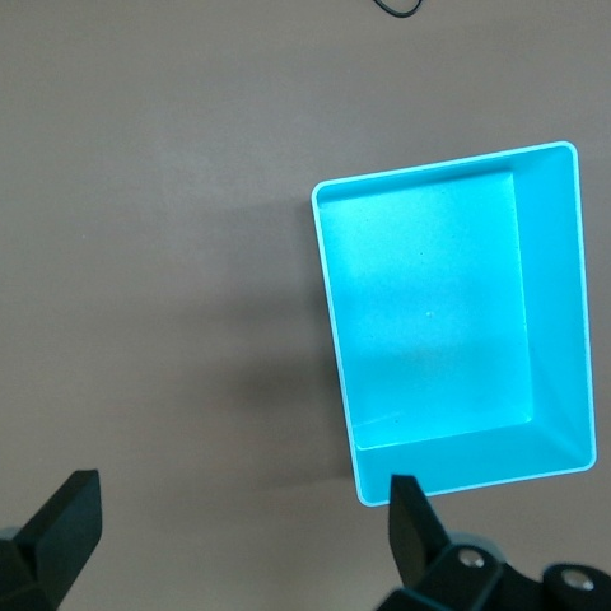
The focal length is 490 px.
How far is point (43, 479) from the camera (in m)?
0.59
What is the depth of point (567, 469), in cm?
48.3
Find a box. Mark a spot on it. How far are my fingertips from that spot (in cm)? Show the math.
Where the fingertips would meet: at (249, 486), depth: about 16.4 cm
Box: at (554, 293), depth: about 49.8 cm
Forward = object depth - fingertip depth = 49.8 - 16.4 = 33.4 cm
Right of the fingertips: about 28.8 cm
Down from the fingertips: about -7.4 cm
Straight-line distance = sqrt(forward^2 + right^2 + down^2) = sqrt(33.4^2 + 28.8^2 + (-7.4)^2) = 44.7 cm
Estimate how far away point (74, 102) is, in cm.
52.0
